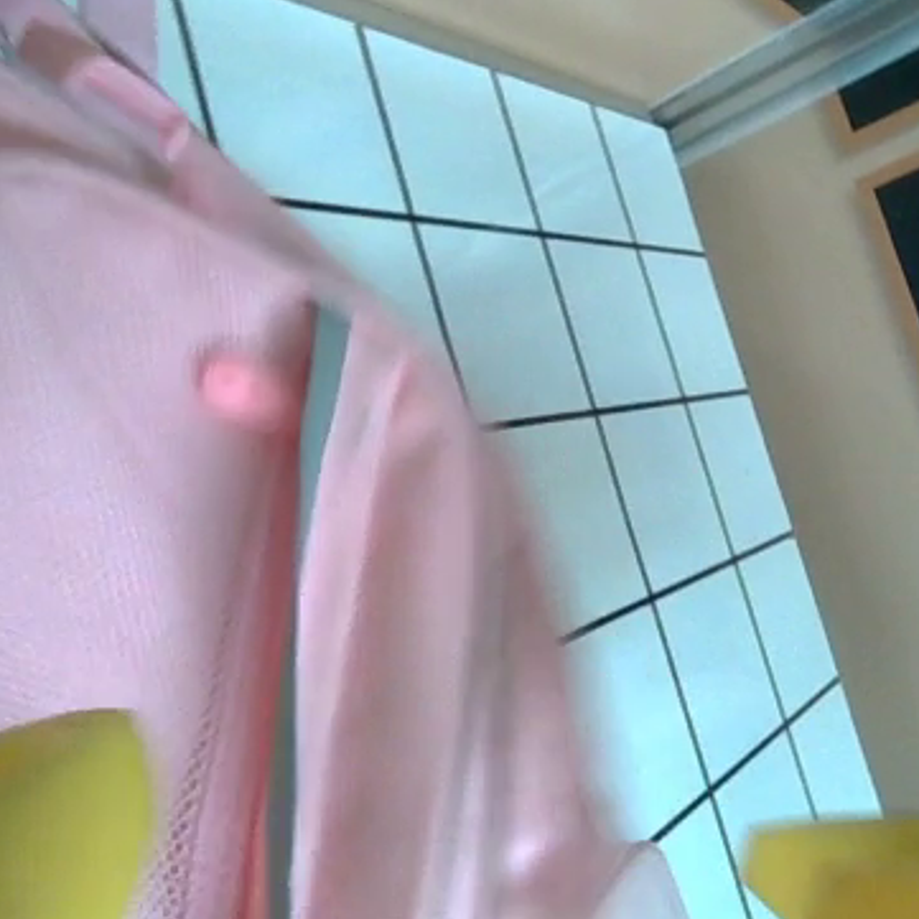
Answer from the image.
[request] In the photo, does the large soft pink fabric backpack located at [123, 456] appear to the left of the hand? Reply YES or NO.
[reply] YES.
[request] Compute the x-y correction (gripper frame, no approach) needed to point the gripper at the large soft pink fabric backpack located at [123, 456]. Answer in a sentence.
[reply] To center the large soft pink fabric backpack located at [123, 456] on the tool axis, the gripper moves 11.1 centimetres left and 4.1 centimetres down.
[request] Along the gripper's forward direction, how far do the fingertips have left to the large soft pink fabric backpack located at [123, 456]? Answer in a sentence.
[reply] Along the tool axis, the large soft pink fabric backpack located at [123, 456] sits beyond the tool tip by 12.9 centimetres.
